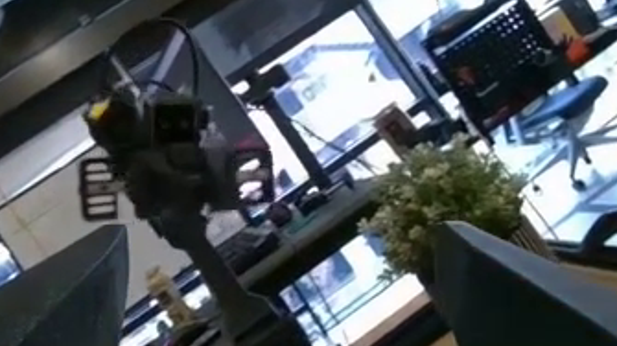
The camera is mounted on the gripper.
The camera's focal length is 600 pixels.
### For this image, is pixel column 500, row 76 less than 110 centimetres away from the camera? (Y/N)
N

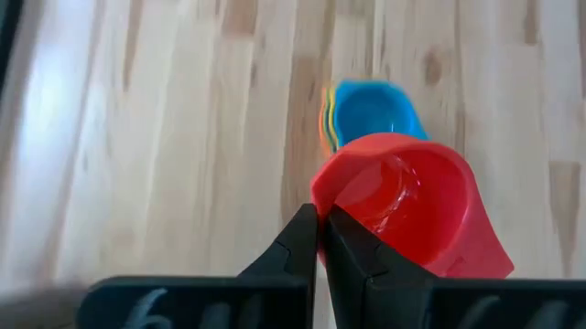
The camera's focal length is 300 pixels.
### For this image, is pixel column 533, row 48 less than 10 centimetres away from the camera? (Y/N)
N

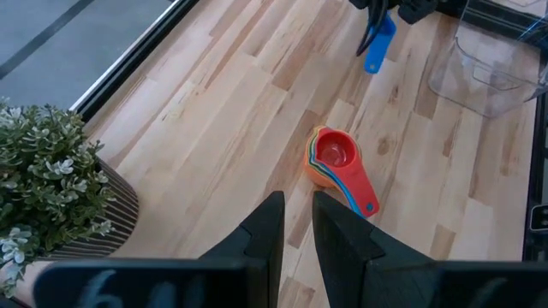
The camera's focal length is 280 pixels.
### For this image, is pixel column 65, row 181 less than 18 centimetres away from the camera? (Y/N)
N

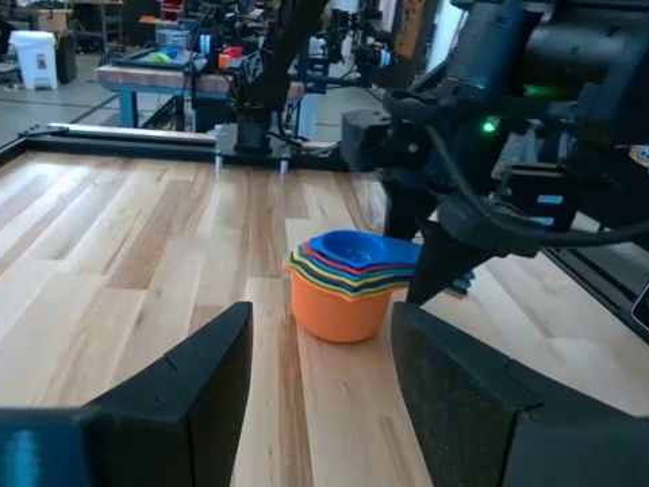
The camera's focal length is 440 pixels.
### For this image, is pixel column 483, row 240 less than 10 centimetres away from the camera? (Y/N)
N

